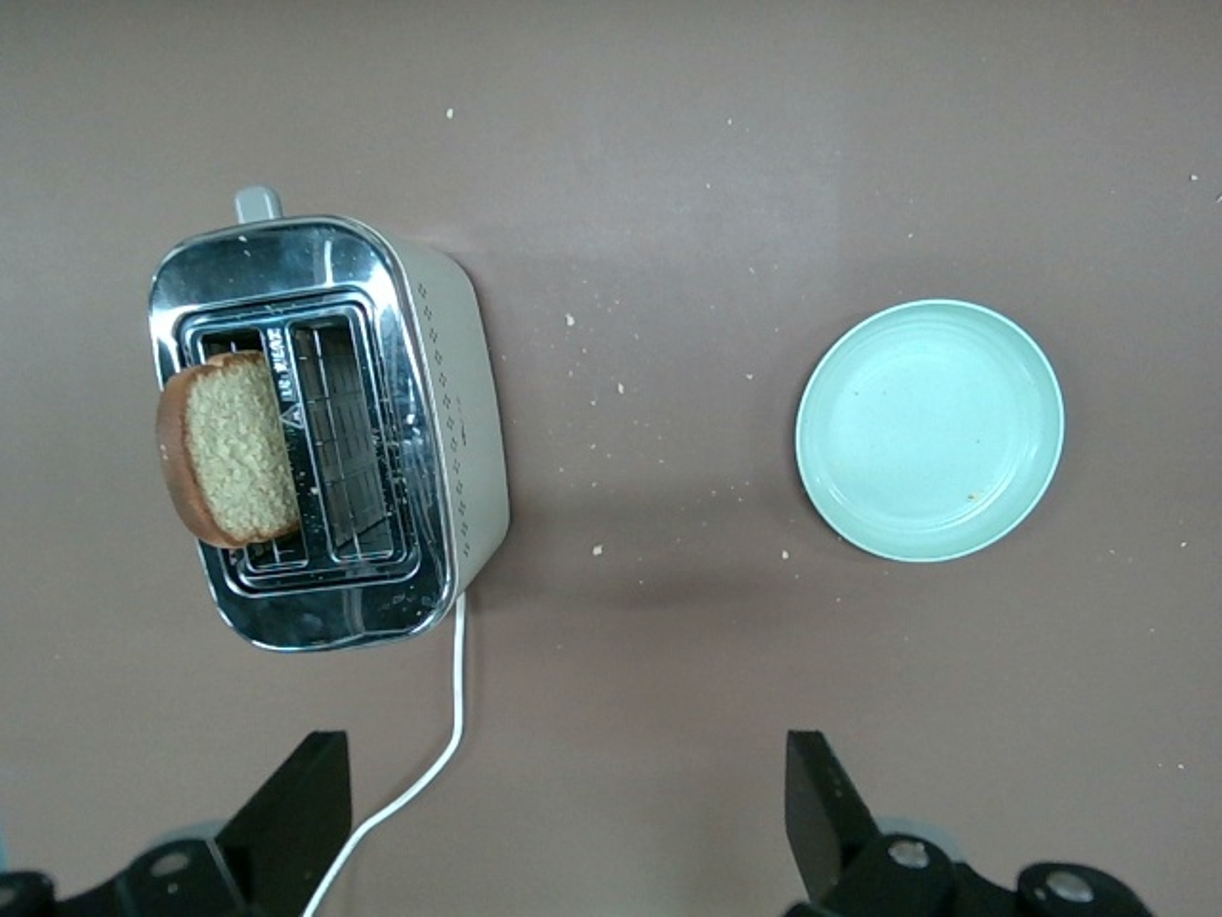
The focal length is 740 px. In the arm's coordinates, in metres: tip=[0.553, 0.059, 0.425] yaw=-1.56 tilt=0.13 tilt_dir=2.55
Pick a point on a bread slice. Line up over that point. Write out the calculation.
Bread slice: pixel (226, 467)
Where the gripper would land: (644, 438)
Error right in the image ≈ -0.216 m
Error up in the image ≈ 0.020 m (measured parallel to the ground, though from here the point appears below the landing spot)
Image right, in the arm's axes = (cos(yaw), sin(yaw)) = (cos(-1.56), sin(-1.56)) = (0.011, -1.000)
Image up, in the arm's axes = (-sin(yaw), cos(yaw)) = (1.000, 0.011)
Move = error right * image right + error up * image up = -0.216 * (0.011, -1.000) + 0.020 * (1.000, 0.011) = (0.018, 0.216) m
Target = tip + move = (0.553, 0.059) + (0.018, 0.216) = (0.571, 0.275) m
Length of the move = sqrt(0.018^2 + 0.216^2) = 0.217 m
Lined up before the move (within 0.02 m)? 0.217 >= 0.02, so no
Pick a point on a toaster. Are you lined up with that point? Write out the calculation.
Toaster: pixel (363, 316)
Where the gripper would land: (644, 438)
Error right in the image ≈ -0.145 m
Error up in the image ≈ 0.098 m
Image right, in the arm's axes = (cos(yaw), sin(yaw)) = (cos(-1.56), sin(-1.56)) = (0.011, -1.000)
Image up, in the arm's axes = (-sin(yaw), cos(yaw)) = (1.000, 0.011)
Move = error right * image right + error up * image up = -0.145 * (0.011, -1.000) + 0.098 * (1.000, 0.011) = (0.096, 0.146) m
Target = tip + move = (0.553, 0.059) + (0.096, 0.146) = (0.649, 0.205) m
Length of the move = sqrt(0.096^2 + 0.146^2) = 0.175 m
Lined up (within 0.02 m)? 0.175 >= 0.02, so no
